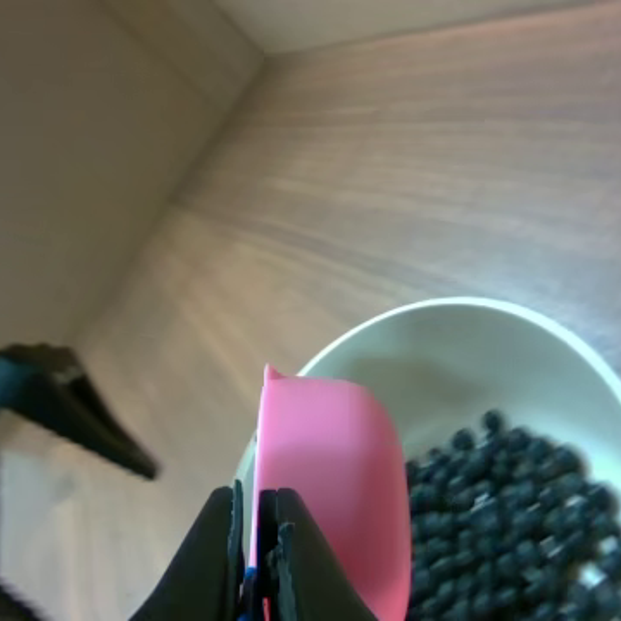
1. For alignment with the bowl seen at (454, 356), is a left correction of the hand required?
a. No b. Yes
a
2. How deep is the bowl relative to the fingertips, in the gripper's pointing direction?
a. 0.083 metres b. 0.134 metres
b
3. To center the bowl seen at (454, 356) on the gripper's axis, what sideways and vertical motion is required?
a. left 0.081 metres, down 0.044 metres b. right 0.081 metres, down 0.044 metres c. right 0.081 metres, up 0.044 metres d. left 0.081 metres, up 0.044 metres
b
